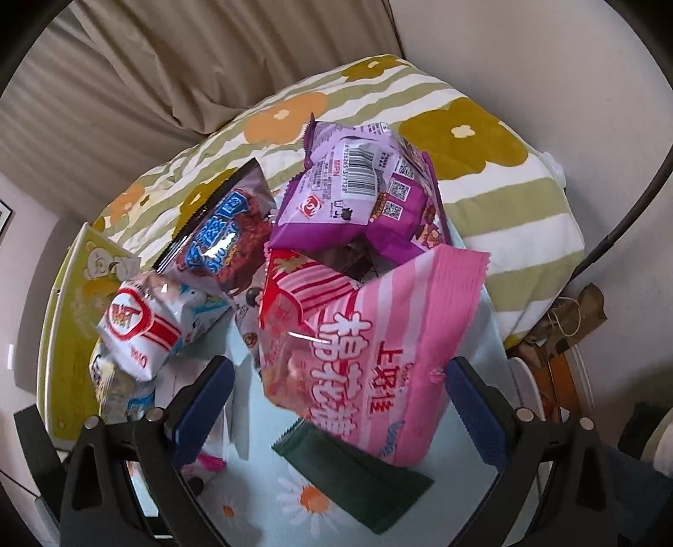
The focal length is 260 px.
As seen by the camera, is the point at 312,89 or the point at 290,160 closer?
the point at 290,160

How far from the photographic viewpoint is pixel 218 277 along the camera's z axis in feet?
0.503

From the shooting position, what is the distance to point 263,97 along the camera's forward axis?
0.965 metres

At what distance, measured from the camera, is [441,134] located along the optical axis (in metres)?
0.450

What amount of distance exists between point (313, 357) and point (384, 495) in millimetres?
102

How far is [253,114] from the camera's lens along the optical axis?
74.1cm

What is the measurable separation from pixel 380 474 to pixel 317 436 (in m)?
0.047

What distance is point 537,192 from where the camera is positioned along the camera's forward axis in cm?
34.0

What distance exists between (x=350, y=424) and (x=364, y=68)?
1053 mm

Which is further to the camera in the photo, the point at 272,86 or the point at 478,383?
the point at 272,86

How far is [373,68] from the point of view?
67.7cm

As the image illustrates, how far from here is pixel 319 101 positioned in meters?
0.648

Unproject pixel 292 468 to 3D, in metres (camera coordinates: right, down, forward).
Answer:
(-0.031, 0.124, 0.144)

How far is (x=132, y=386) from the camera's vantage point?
161mm

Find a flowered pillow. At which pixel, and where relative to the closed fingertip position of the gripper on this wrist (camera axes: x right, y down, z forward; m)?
(484, 139), offset (0.296, -0.339, 0.276)

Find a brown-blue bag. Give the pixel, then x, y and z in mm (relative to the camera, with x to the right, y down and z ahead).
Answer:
(219, 236), at (-77, -33, 153)

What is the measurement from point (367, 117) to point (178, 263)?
610mm

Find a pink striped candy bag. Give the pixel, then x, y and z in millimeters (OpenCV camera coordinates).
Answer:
[379, 358], at (17, 29, 103)

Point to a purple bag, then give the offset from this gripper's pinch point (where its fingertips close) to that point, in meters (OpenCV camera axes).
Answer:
(358, 198), offset (0.010, -0.086, 0.010)

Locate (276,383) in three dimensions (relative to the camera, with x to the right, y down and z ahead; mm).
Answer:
(-29, 45, 113)

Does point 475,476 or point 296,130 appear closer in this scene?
point 475,476

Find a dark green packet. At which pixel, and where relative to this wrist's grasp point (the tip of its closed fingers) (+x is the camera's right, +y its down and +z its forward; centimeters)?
(358,476), offset (1.1, 7.7, -0.3)
